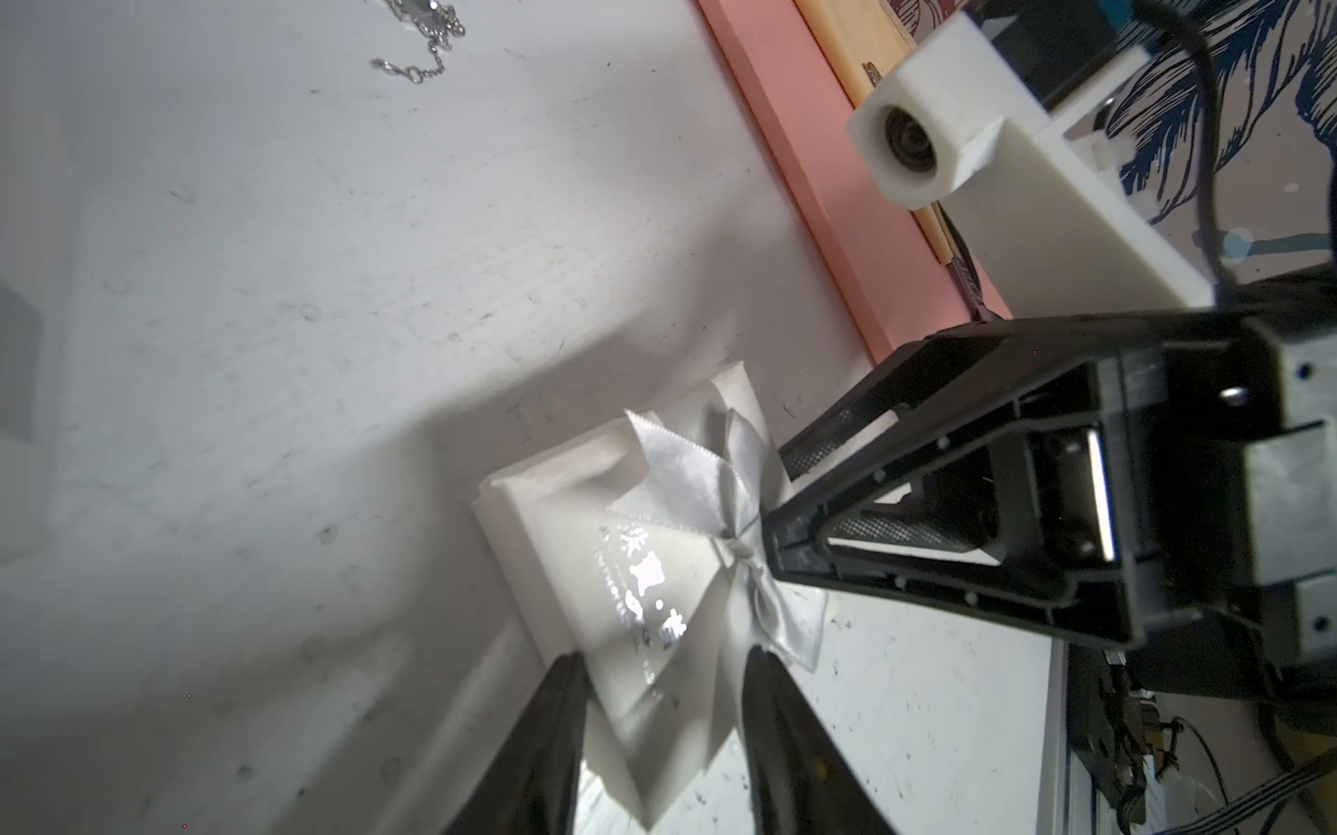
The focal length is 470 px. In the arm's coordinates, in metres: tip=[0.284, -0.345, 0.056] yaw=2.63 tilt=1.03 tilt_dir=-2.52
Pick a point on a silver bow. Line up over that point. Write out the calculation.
Silver bow: pixel (698, 491)
Going straight down, the gripper lands at: (656, 672)
Error right in the picture ≈ 0.005 m
Error up in the picture ≈ 0.035 m
Picture right, in the arm's axes = (cos(yaw), sin(yaw)) = (cos(2.63), sin(2.63)) = (-0.872, 0.490)
Picture up, in the arm's axes = (-sin(yaw), cos(yaw)) = (-0.490, -0.872)
Move = error right × picture right + error up × picture up = 0.005 × (-0.872, 0.490) + 0.035 × (-0.490, -0.872) = (-0.022, -0.028) m
New position = tip + move = (0.284, -0.345) + (-0.022, -0.028) = (0.262, -0.373) m
Length of the move = √((-0.022)² + (-0.028)²) = 0.036 m
Lined up to begin with (within 0.02 m)? 0.036 ≥ 0.02, so no
